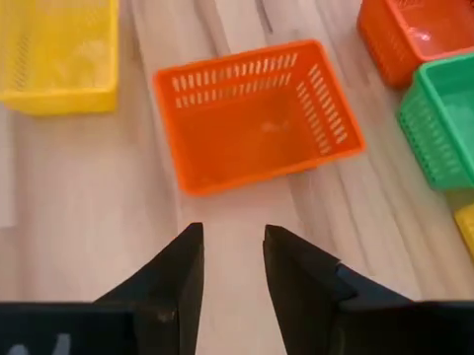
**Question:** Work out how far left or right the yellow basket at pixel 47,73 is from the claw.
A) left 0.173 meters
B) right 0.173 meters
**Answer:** A) left 0.173 meters

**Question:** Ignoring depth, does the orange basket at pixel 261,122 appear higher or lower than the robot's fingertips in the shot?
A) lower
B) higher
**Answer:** B) higher

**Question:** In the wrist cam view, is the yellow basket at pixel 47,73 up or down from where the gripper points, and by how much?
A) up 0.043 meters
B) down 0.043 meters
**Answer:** A) up 0.043 meters

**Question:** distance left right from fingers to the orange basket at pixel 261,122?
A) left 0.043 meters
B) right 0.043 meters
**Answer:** B) right 0.043 meters

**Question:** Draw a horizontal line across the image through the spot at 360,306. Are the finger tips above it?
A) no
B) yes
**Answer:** B) yes

